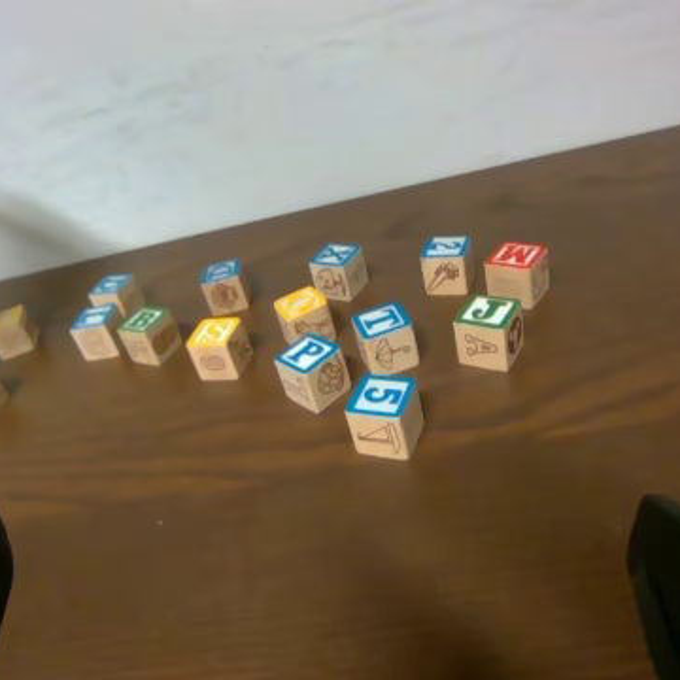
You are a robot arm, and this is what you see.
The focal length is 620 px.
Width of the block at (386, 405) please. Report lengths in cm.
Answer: 3.8
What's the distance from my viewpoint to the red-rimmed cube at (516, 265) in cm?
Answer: 37.6
